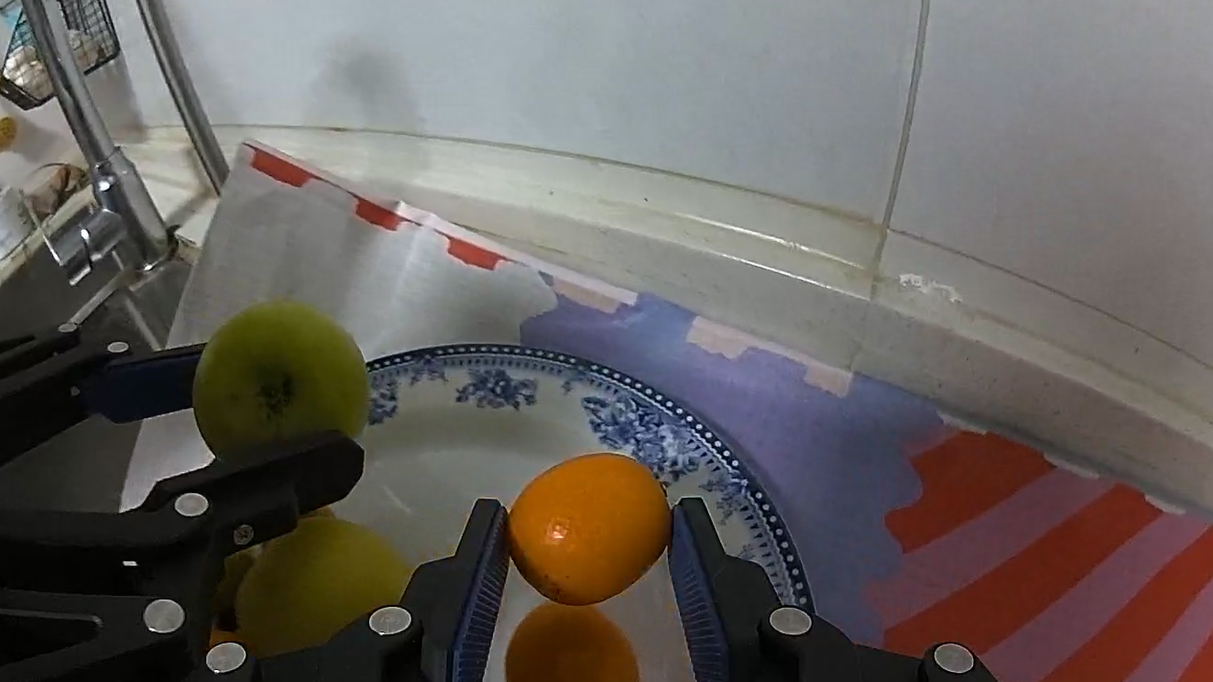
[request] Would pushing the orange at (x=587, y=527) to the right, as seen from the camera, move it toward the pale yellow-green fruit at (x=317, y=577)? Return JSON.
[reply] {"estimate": "no"}
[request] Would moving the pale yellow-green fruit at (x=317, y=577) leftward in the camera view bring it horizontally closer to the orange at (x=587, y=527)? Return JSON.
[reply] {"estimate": "no"}
